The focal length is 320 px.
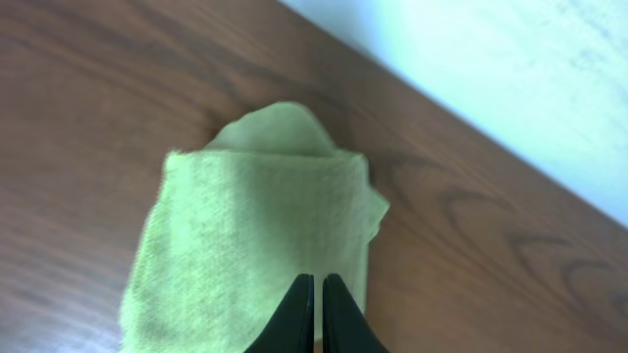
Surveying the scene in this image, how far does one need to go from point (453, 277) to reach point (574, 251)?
0.198 metres

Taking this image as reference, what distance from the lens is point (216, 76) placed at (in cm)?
29.3

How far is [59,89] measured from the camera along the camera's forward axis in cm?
25.2

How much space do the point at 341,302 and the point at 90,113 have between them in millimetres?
276

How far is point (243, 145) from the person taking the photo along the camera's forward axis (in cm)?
21.4

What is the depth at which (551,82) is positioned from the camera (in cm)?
31.5

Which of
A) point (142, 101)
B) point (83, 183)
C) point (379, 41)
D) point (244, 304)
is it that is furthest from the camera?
point (379, 41)

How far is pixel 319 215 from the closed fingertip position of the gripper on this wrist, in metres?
0.118

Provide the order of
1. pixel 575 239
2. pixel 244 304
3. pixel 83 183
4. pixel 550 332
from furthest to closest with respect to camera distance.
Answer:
pixel 575 239 > pixel 550 332 > pixel 83 183 > pixel 244 304

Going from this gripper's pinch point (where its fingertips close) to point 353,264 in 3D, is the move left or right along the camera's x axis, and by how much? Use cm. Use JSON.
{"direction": "right", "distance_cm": 2.8}

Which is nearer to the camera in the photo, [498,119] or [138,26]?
[138,26]

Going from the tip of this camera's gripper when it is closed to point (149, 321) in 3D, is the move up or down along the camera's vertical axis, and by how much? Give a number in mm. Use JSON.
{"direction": "down", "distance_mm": 50}

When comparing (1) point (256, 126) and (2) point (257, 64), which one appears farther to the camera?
(2) point (257, 64)

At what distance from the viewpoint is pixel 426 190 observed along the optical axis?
35.0cm

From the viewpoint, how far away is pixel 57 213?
0.241m

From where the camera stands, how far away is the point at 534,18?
0.887 feet

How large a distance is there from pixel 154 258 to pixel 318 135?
0.131 meters

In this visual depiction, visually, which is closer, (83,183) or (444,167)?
(83,183)

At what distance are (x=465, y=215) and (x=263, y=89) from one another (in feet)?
0.857

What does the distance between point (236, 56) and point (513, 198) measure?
1.178 ft

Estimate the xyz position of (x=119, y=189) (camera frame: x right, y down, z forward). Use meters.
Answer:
(-0.159, 0.010, 0.256)

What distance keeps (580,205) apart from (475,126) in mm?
198

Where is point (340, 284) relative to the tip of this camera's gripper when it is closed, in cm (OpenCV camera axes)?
(0.7, -0.5, -1.1)

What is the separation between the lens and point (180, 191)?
198 millimetres

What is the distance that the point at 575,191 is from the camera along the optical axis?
42.9 cm

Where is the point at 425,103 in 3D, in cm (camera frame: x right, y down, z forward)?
(12.6, -8.5, 36.5)

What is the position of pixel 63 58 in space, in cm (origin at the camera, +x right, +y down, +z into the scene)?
(-20.5, -9.7, 25.6)
